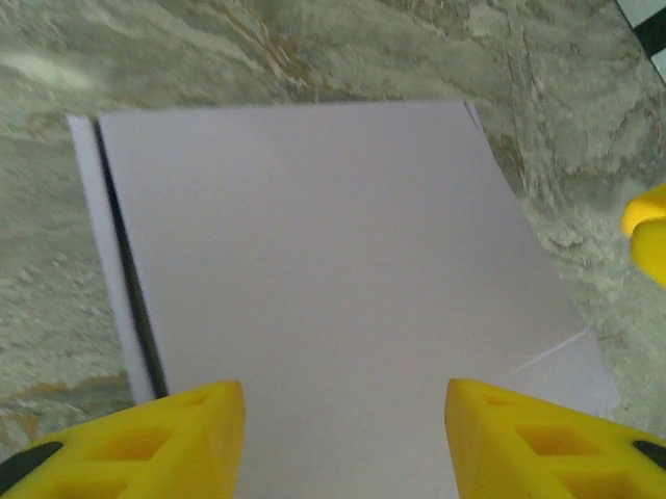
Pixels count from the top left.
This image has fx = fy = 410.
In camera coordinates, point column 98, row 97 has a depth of 19 cm.
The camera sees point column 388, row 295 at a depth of 17 cm.
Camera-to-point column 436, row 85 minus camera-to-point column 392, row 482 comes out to 15 cm.
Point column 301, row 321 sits 15 cm from the camera.
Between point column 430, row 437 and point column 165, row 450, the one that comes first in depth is point column 165, row 450.
